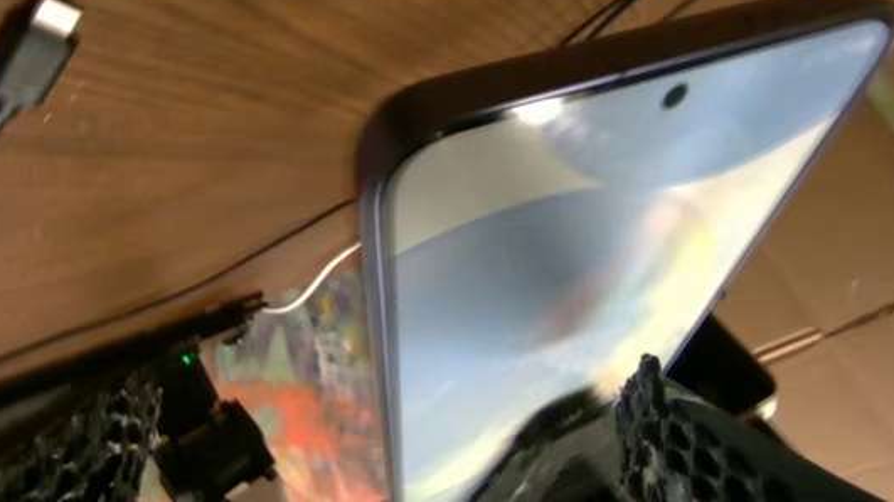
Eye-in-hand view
Swinging the camera to the left, is the connector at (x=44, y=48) lost from view later or earlier than the middle of the current shot? later
Suppose a robot drags the connector a little to the left. Relative to the image, is that away from the centre or toward the centre? away from the centre
Would a camera move just long enough to touch the phone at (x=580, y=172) be too short to touch the connector? yes
If depth is the z coordinate along the optical axis, pointing away from the lens, is the depth of the phone lower than that of the connector? yes
Viewed upside down, would the connector look higher in the photo than the phone? no
